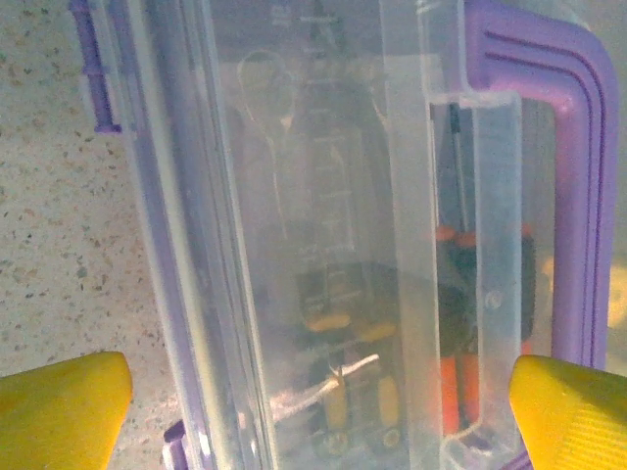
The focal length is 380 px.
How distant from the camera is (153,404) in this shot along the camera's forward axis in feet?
0.627

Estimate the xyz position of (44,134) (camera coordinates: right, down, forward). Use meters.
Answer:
(-0.111, -0.041, 0.156)

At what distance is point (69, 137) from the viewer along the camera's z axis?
160 millimetres

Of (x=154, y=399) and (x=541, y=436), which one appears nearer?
(x=541, y=436)

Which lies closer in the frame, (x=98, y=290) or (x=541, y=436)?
(x=541, y=436)

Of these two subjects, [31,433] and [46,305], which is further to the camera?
[46,305]

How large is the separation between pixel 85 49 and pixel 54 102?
0.083 feet

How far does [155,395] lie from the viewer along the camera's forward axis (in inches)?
7.50

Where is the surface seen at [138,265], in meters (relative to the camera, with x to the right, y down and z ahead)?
(-0.082, 0.015, 0.178)

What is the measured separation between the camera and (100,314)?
0.176 m

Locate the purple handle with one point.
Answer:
(580, 186)

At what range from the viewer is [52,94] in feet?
0.509

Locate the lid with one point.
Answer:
(323, 196)

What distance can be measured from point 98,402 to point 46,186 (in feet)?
0.383

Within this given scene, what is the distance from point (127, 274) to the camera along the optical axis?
0.177 metres

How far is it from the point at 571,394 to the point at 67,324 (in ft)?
0.620

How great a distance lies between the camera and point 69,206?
0.163 metres

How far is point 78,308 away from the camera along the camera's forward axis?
0.564 feet

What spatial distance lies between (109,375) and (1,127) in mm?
126
